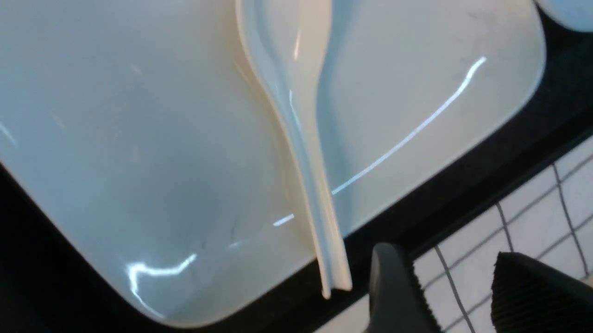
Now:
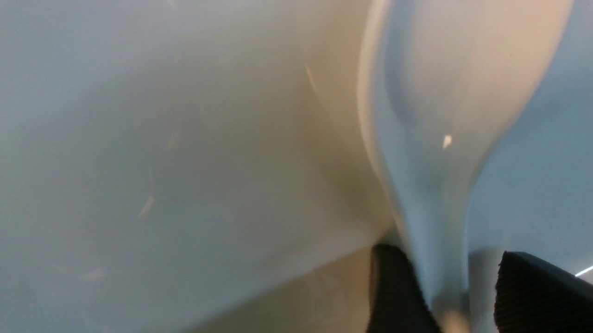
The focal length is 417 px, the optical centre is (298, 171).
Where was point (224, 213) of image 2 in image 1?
[185, 117]
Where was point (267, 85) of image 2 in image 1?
[202, 44]
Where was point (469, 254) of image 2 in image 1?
[329, 146]
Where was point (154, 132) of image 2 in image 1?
[145, 71]
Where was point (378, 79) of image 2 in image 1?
[260, 41]
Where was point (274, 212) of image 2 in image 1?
[212, 117]
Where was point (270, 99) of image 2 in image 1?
[205, 52]
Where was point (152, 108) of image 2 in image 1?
[143, 58]
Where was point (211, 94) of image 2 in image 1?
[174, 49]
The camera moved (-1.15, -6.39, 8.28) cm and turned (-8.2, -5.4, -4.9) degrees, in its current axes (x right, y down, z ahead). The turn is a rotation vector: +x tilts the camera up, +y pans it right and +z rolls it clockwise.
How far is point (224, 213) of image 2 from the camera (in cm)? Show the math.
Match in image 1: (185, 117)
Lens distortion: small
Corrected for the turn = (185, 117) rotated by (8.2, 5.4, 4.9) degrees = (231, 49)
Parallax in y = 49 - 213 = -164 px
Pixels from centre = 49 - 171 = -122 px
Depth = (focal length · move down - pixels from centre · move ahead) / parallax = (417 · (-6.39) - (-122) · 8.28) / (-164) = (-2664.63 - (-1010.16)) / (-164) = -1654.47 / (-164) = 10.1 cm
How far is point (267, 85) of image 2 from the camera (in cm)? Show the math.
Match in image 1: (202, 44)
Lens distortion: small
Corrected for the turn = (202, 44) rotated by (8.2, 5.4, 4.9) degrees = (253, -28)
Parallax in y = -28 - 85 = -113 px
Pixels from centre = -28 - 171 = -199 px
Depth = (focal length · move down - pixels from centre · move ahead) / parallax = (417 · (-6.39) - (-199) · 8.28) / (-113) = (-2664.63 - (-1647.72)) / (-113) = -1016.91 / (-113) = 9.0 cm
